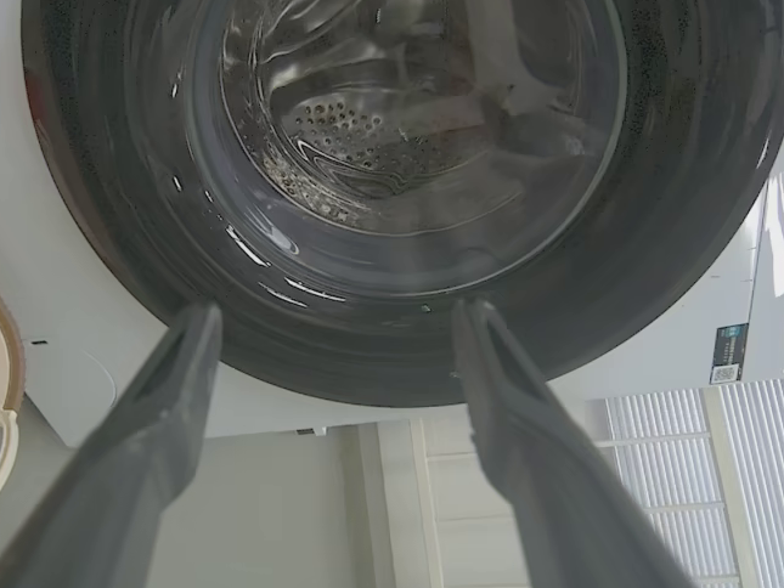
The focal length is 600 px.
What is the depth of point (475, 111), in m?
0.44
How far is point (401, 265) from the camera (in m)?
0.52
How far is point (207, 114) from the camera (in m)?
0.45
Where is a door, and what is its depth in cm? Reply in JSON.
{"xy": [705, 105], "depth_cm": 36.3}
